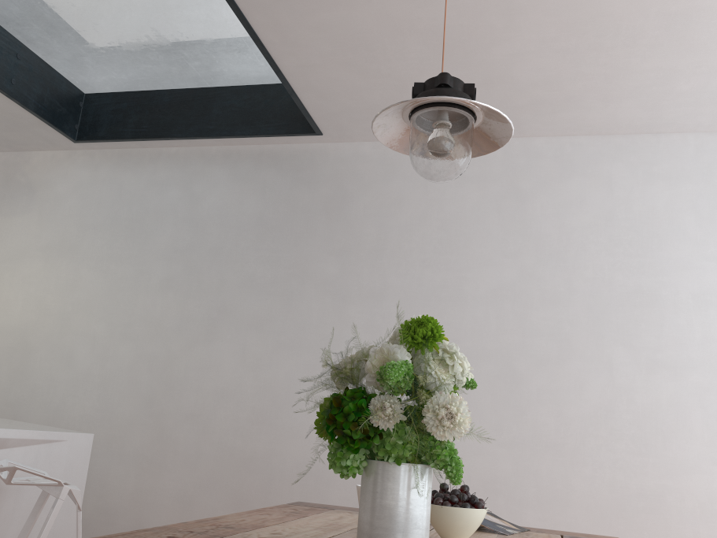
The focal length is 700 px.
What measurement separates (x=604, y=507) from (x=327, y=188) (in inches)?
80.6

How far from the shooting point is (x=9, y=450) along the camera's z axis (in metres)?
2.70

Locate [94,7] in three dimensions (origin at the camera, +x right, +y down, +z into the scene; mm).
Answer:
(-1244, -1229, 3280)

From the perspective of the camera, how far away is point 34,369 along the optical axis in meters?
3.91

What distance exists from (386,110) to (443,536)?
1020 mm

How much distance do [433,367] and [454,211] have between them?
7.84 ft

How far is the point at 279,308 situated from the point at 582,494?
1699mm

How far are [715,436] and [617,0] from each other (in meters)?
1.86

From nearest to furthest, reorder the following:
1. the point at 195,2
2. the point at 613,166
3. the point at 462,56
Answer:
1. the point at 462,56
2. the point at 195,2
3. the point at 613,166

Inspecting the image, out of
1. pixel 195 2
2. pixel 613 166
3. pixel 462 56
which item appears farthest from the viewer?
pixel 613 166

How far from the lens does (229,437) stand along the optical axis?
353cm

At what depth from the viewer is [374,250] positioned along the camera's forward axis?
360 centimetres

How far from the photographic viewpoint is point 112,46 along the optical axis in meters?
3.60

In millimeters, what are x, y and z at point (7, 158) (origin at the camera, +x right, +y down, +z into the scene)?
(-2185, -686, 4339)

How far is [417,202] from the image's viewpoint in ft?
11.8

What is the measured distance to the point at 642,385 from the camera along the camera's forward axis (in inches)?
123

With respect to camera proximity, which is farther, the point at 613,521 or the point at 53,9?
the point at 53,9

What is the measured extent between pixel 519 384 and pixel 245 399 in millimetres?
1367

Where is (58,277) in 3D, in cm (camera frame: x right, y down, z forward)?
(-173, 5, 402)

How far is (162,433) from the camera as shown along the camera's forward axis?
3.62 m

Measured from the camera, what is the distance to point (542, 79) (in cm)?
300

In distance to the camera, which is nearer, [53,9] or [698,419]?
[698,419]
